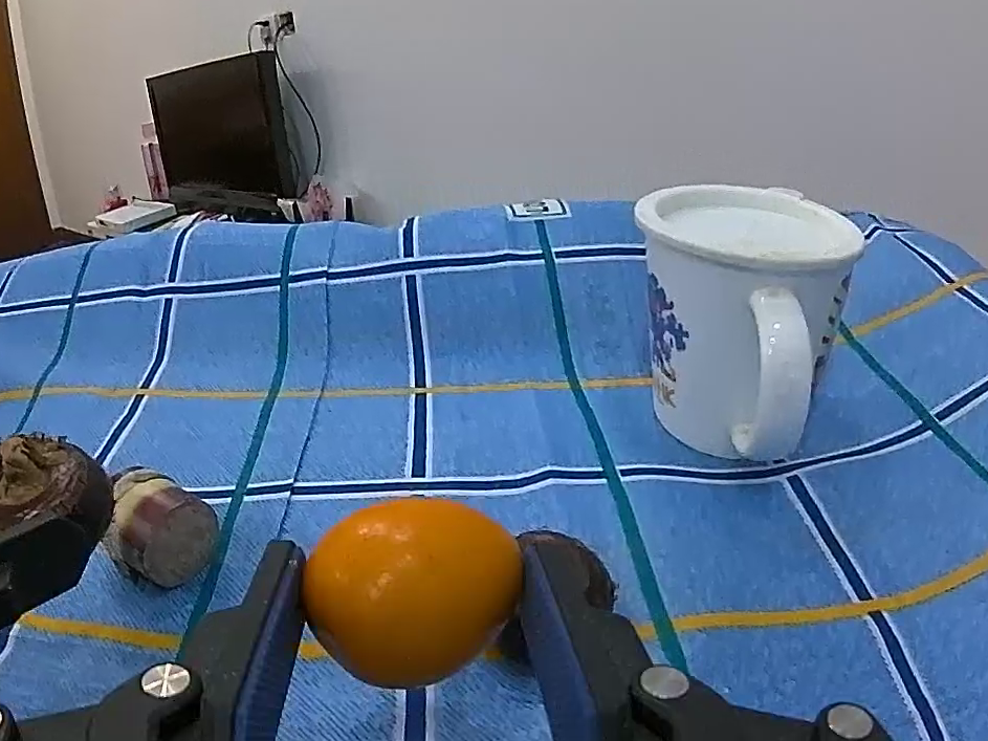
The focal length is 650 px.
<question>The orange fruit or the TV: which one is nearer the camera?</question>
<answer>The orange fruit</answer>
